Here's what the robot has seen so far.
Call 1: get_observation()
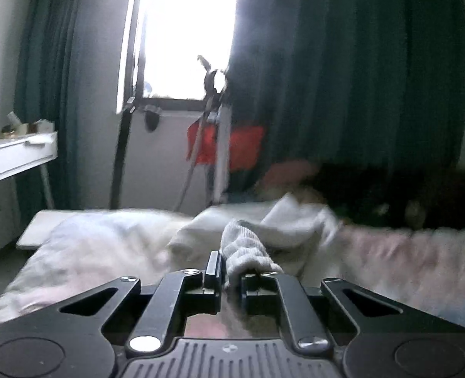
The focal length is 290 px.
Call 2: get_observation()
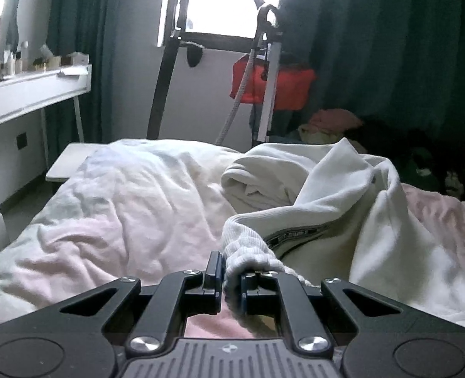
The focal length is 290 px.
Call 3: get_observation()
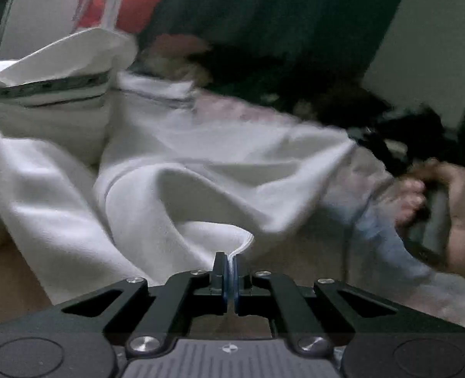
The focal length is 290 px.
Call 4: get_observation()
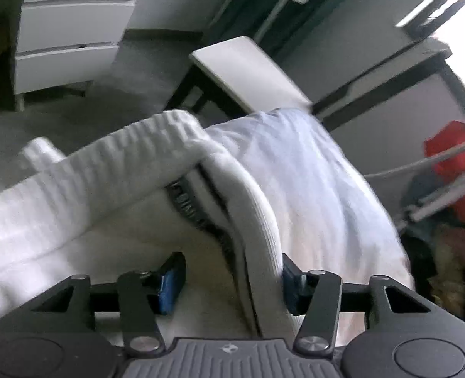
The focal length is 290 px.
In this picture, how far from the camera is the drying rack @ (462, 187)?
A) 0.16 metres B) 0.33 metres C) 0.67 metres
C) 0.67 metres
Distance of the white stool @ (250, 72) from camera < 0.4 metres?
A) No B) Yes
A) No
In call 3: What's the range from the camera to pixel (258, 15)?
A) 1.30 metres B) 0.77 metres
A) 1.30 metres
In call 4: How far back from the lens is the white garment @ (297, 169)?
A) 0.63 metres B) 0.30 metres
B) 0.30 metres
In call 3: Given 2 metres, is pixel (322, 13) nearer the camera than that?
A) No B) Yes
B) Yes
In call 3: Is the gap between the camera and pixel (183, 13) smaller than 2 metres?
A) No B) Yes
B) Yes
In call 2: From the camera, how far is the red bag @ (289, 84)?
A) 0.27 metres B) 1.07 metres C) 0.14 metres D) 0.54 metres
B) 1.07 metres
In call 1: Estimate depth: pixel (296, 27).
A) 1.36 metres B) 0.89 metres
A) 1.36 metres
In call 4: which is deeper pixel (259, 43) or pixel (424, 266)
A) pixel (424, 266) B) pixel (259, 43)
B) pixel (259, 43)
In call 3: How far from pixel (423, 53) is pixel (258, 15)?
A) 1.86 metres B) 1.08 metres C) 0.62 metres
B) 1.08 metres
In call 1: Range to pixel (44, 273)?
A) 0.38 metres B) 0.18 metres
A) 0.38 metres
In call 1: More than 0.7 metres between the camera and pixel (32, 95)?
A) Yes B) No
A) Yes
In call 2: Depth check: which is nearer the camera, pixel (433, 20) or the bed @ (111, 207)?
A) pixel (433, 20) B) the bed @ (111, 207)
B) the bed @ (111, 207)
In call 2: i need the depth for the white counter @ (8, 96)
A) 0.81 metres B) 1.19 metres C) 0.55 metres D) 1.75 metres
A) 0.81 metres
